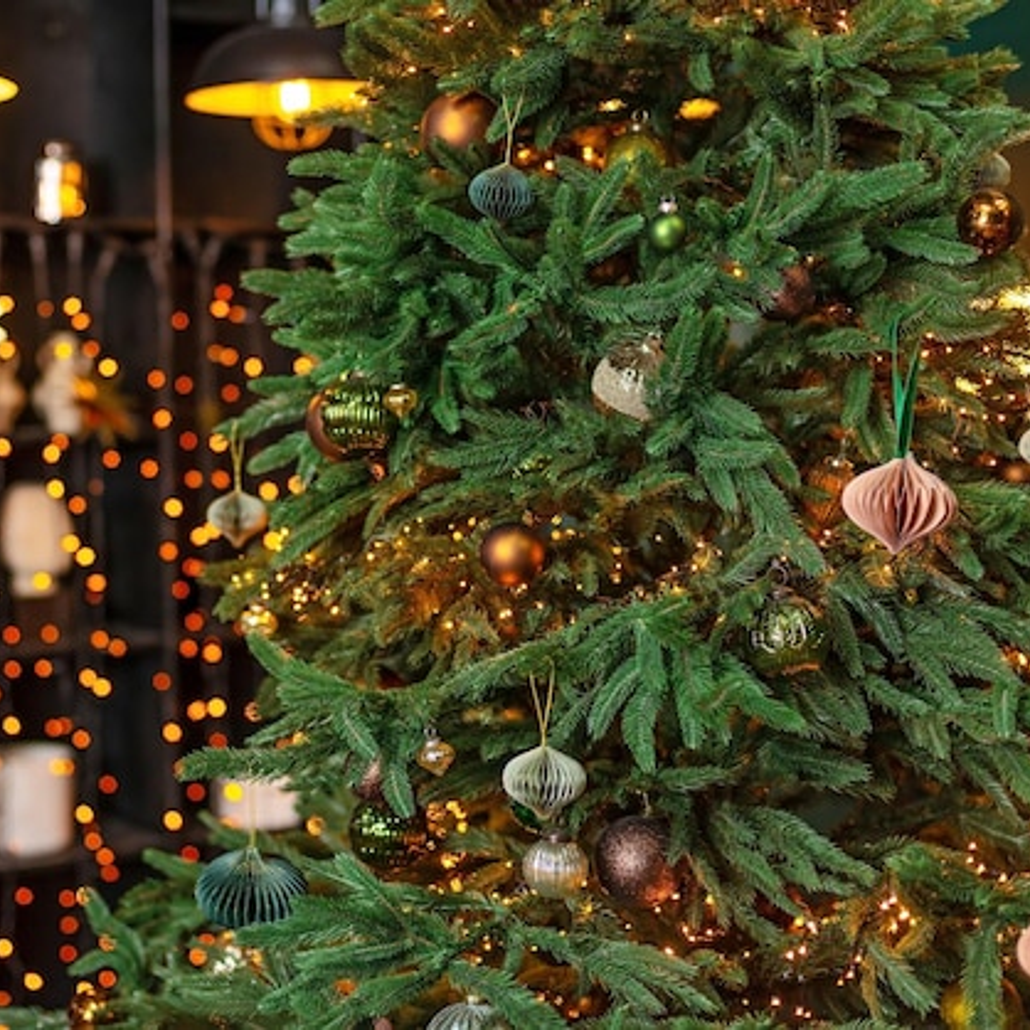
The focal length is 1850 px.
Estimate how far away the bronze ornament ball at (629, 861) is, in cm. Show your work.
Edge pixels: (635, 814), (635, 907)
Physical size ≈ 8.5 cm
Size in pixels = 907 - 814 = 93 px
Depth = focal length * physical size / size in pixels = 1850 * 8.5 / 93 = 169.1 cm
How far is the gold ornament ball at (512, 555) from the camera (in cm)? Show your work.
Edge pixels: (479, 555), (545, 555)
Physical size ≈ 6.3 cm
Size in pixels = 545 - 479 = 66 px
Depth = focal length * physical size / size in pixels = 1850 * 6.3 / 66 = 176.6 cm
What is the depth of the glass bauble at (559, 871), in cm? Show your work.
Edge pixels: (521, 867), (588, 867)
Physical size ≈ 6.1 cm
Size in pixels = 588 - 521 = 67 px
Depth = focal length * physical size / size in pixels = 1850 * 6.1 / 67 = 168.4 cm
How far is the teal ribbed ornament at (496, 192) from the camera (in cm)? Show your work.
Edge pixels: (467, 192), (533, 192)
Physical size ≈ 6.4 cm
Size in pixels = 533 - 467 = 66 px
Depth = focal length * physical size / size in pixels = 1850 * 6.4 / 66 = 179.4 cm
